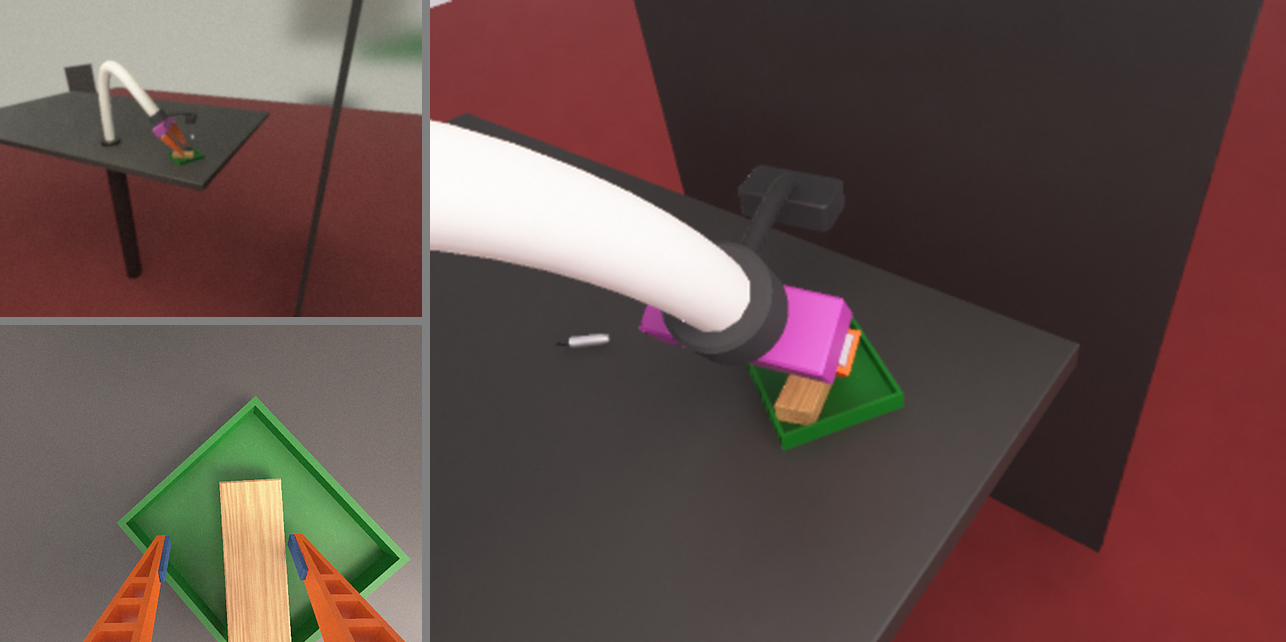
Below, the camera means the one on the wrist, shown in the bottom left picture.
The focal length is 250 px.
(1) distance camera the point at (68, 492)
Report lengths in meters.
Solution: Approximately 0.154 m.
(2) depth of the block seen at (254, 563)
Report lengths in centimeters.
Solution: Approximately 12.3 cm.
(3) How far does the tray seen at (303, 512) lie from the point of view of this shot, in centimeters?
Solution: Approximately 14.0 cm.
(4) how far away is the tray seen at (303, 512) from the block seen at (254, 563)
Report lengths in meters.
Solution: Approximately 0.043 m.
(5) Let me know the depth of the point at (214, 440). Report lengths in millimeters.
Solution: Approximately 133 mm.
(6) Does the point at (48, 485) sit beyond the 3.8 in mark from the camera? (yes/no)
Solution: Yes.
